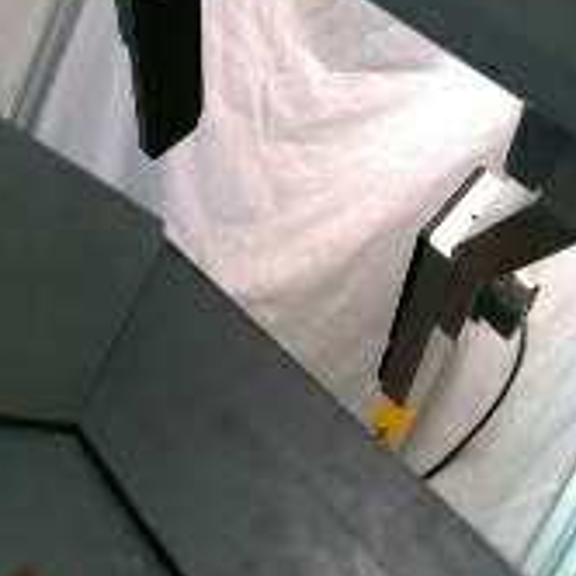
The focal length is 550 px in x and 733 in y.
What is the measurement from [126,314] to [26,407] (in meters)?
0.153

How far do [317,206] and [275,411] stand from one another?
0.754 feet

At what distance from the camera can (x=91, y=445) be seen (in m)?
0.484

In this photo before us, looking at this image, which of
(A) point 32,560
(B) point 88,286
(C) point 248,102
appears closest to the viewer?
(A) point 32,560

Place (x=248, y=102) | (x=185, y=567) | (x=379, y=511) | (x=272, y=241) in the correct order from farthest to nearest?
1. (x=248, y=102)
2. (x=272, y=241)
3. (x=379, y=511)
4. (x=185, y=567)

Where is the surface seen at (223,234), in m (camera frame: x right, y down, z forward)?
(-0.085, -0.052, 0.715)

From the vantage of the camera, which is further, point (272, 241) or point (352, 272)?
point (272, 241)

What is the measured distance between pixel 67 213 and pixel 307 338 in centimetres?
28.5

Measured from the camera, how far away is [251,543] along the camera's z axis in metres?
0.438

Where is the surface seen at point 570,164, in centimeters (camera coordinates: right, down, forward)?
(6.0, -1.9, 12.3)

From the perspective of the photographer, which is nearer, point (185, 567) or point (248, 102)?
point (185, 567)

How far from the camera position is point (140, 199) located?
2.611 feet

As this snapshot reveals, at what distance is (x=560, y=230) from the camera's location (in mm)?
129

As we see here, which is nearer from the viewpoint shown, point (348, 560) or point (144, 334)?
point (348, 560)

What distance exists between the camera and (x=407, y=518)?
46.5 centimetres

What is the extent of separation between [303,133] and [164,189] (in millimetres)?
210

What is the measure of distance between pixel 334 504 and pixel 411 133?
34.6 cm

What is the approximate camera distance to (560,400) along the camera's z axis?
54.3 cm

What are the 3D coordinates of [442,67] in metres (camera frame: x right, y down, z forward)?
(0.178, -0.191, 0.664)

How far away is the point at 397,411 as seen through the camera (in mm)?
568

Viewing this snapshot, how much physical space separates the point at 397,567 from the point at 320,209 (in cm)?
34.1

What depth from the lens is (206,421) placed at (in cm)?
50.8

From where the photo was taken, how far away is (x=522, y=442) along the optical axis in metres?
0.547
